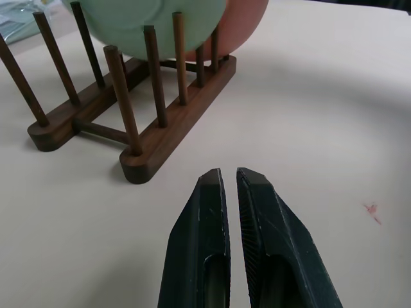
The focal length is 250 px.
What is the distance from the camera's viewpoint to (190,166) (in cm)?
20.5

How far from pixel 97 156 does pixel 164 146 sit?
60 millimetres

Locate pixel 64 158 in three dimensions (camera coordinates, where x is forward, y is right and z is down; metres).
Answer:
(0.213, -0.120, 0.003)

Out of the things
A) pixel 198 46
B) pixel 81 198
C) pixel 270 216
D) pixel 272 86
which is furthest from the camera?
pixel 272 86

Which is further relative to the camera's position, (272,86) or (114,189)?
(272,86)

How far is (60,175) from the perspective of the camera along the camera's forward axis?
0.653ft

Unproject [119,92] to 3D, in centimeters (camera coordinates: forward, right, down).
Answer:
(15.7, -5.3, -3.9)

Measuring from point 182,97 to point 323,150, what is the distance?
5.22 inches

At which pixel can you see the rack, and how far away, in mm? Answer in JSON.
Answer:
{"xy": [155, 128], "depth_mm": 213}

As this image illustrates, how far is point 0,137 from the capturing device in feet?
0.77

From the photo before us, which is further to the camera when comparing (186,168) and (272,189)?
(186,168)

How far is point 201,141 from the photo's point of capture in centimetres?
22.8

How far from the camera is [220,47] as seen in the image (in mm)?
278

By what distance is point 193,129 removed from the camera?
241mm

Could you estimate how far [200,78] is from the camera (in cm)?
25.8

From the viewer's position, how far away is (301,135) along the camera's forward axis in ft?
0.75

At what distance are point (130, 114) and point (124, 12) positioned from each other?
101mm
